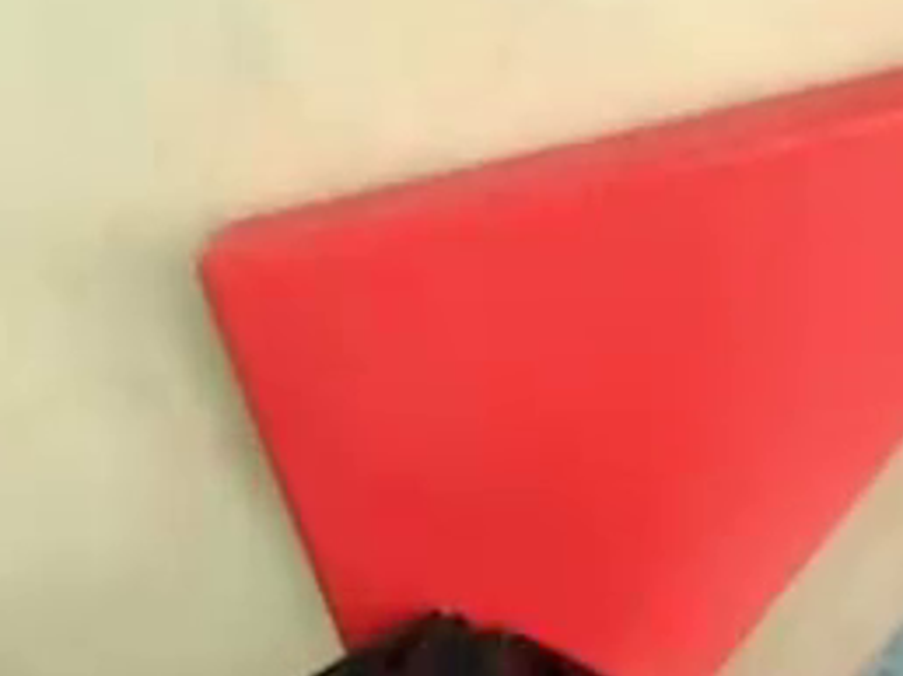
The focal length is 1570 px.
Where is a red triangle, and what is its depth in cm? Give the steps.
Location: (575, 394)
Opposite edges: (697, 116), (801, 566)
Span in pixels = √((801 − 697)² + (566 − 116)²) = 462 px
True span ≈ 3.4 cm
Distance from the camera = focal length × true span ÷ span in pixels = 1570 × 3.4 ÷ 462 = 11.6 cm
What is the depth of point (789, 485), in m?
0.113
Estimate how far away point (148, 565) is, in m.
0.125
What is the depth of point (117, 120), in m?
0.110
